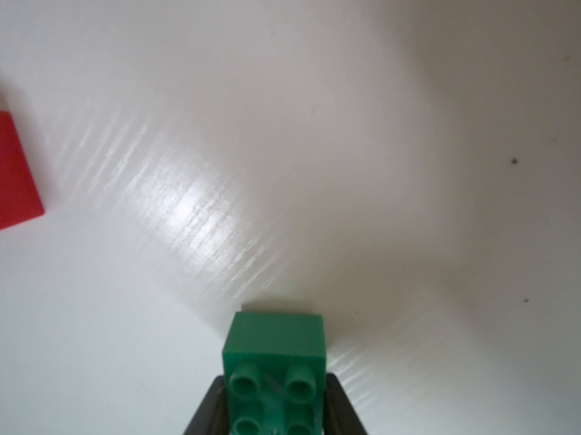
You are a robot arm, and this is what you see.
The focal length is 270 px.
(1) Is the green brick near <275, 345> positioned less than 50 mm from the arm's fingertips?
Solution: yes
